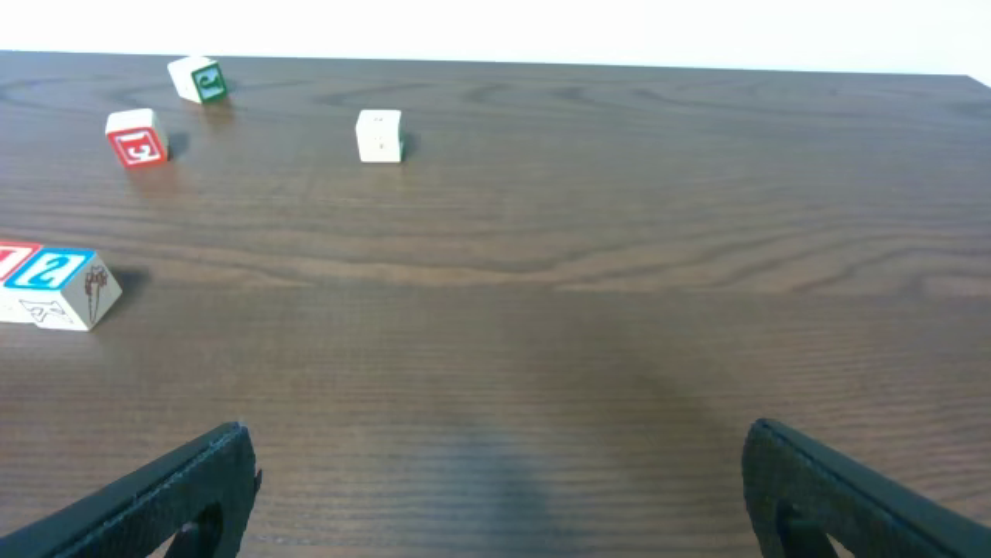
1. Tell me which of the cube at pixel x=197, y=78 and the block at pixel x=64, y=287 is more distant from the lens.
cube
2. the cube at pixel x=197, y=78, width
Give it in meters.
0.041
